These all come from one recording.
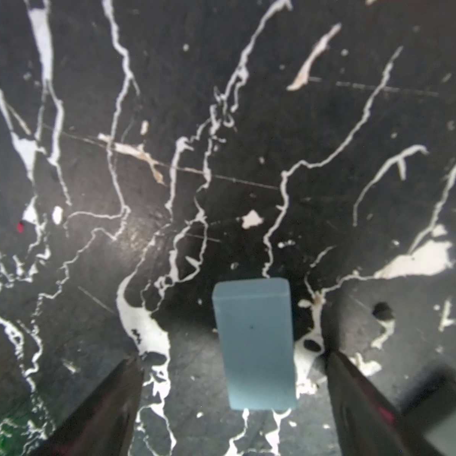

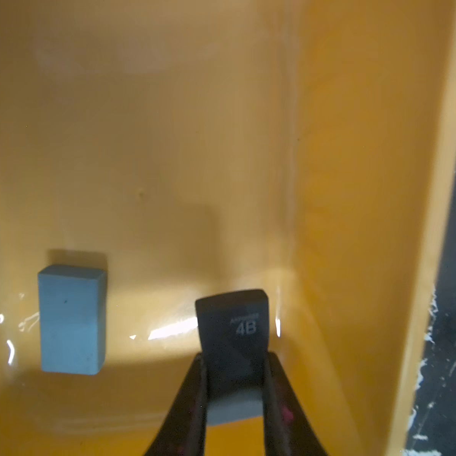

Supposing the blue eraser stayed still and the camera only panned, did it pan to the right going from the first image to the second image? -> yes
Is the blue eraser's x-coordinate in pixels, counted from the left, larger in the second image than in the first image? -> no
